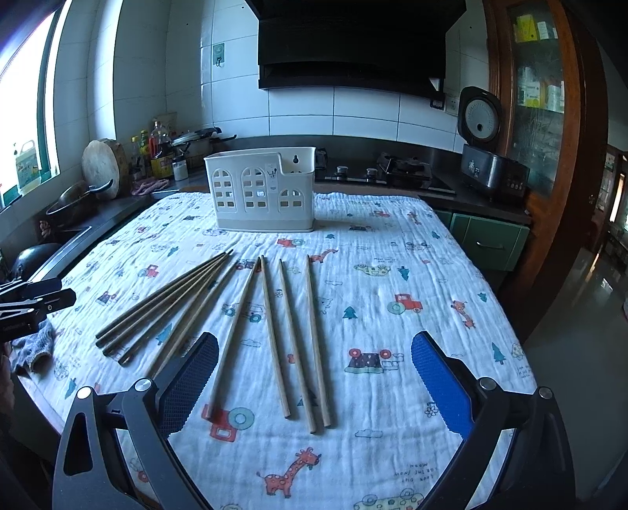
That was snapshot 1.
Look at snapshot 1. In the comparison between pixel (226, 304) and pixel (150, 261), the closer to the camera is pixel (226, 304).
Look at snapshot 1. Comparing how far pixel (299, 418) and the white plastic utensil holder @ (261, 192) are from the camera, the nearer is pixel (299, 418).
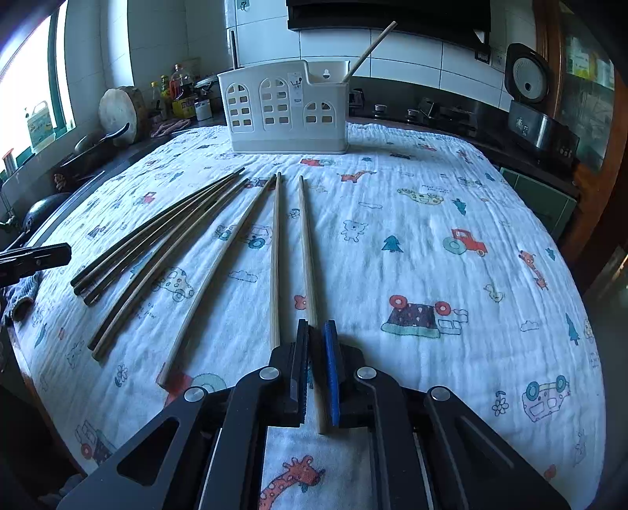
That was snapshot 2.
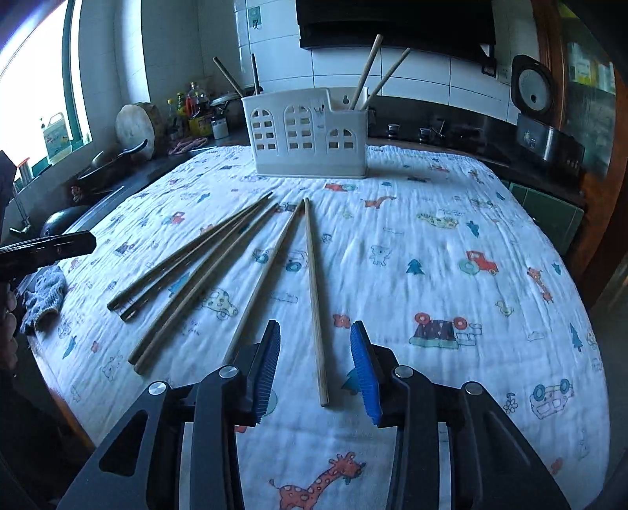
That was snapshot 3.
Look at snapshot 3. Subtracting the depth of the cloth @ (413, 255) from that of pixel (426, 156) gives 24.0 centimeters.
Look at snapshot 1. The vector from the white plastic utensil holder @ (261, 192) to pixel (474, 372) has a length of 39.6 centimeters.
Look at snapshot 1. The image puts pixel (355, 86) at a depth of 88.1 centimeters.
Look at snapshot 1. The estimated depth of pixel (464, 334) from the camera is 22.9 centimeters.
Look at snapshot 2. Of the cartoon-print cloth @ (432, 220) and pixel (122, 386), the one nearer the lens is pixel (122, 386).
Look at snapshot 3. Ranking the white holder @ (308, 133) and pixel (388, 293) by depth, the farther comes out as the white holder @ (308, 133).
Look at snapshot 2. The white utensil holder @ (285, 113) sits 28.9 centimeters from the camera.
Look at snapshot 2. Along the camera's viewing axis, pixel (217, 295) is 15.0 centimeters out.
